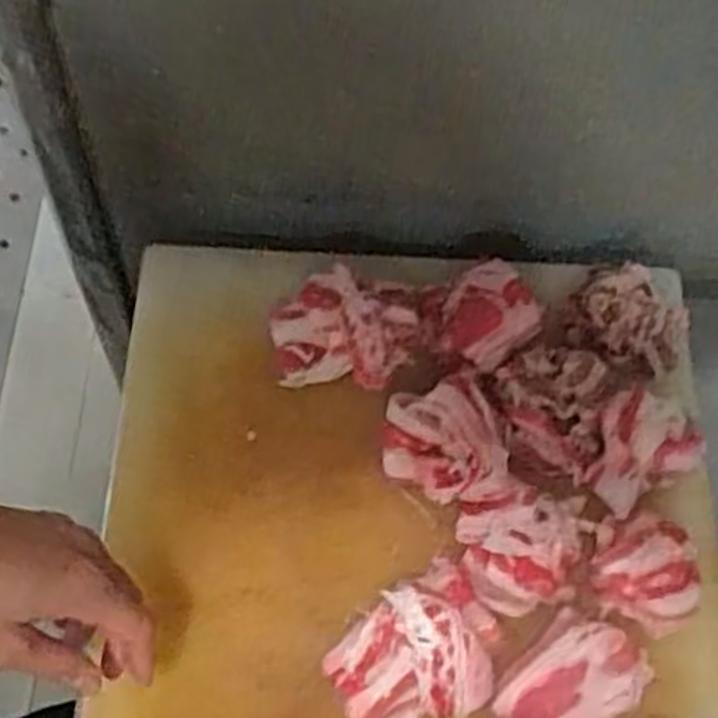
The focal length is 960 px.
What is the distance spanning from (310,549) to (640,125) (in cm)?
34.5

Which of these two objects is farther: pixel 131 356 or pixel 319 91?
pixel 131 356

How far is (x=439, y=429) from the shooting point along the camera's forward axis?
0.621m

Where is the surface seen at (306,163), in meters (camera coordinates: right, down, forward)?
(-0.036, -0.134, 0.660)

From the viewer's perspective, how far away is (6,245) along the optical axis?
164.5cm

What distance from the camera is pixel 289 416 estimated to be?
65.1cm

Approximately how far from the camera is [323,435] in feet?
2.109

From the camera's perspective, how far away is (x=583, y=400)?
0.639 m

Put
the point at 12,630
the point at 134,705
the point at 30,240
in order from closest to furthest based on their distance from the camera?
the point at 12,630, the point at 134,705, the point at 30,240

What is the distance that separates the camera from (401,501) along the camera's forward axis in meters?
0.625

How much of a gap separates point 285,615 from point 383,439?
129 millimetres

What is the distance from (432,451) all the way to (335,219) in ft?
0.639

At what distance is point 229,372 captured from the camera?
665 mm

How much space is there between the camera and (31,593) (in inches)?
18.10

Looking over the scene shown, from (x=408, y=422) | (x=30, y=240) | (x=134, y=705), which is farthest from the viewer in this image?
(x=30, y=240)

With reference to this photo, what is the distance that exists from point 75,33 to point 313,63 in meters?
0.141

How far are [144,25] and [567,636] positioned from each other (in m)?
0.440

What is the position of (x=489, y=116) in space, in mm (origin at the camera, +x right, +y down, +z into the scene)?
(83, -155, 618)

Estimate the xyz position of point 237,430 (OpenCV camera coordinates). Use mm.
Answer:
(-82, 49, 644)

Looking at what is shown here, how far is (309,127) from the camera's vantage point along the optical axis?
2.061 feet

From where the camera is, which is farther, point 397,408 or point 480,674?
point 397,408

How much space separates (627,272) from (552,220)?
0.072 metres

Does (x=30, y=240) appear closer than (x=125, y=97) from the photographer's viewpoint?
No
